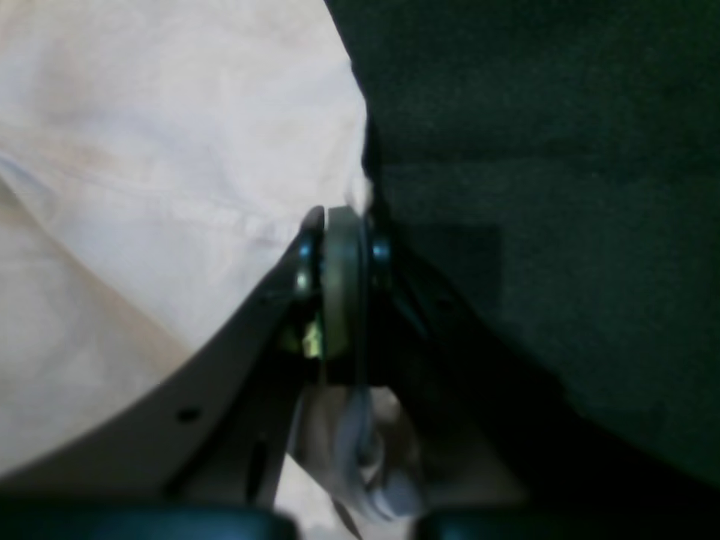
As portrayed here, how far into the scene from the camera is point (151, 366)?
154 mm

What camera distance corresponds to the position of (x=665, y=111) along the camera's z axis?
0.134 meters

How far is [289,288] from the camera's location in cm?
8.7

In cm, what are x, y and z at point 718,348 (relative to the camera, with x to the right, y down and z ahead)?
(12.8, 2.8, 14.7)

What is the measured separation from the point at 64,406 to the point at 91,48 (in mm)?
143

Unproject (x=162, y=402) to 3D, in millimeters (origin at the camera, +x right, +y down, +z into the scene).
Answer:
(-28, 19, 59)

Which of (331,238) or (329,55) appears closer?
(331,238)

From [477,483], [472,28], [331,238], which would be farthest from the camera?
[472,28]

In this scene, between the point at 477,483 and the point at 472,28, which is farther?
the point at 472,28

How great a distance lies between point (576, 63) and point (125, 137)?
0.496 ft

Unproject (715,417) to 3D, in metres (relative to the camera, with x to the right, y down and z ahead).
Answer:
(0.131, 0.055, 0.153)

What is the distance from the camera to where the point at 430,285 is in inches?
3.50

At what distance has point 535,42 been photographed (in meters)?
0.132

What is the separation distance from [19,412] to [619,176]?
0.834 feet

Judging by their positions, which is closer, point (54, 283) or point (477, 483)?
point (477, 483)

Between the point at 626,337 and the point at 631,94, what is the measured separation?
83 millimetres

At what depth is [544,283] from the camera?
147mm

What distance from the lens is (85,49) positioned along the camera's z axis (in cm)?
14.2

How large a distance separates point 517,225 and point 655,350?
69 millimetres

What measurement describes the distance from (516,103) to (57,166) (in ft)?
0.519

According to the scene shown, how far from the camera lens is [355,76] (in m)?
0.135

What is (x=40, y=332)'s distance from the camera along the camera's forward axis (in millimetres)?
166

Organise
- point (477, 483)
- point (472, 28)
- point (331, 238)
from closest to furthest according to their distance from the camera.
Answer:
point (477, 483) → point (331, 238) → point (472, 28)
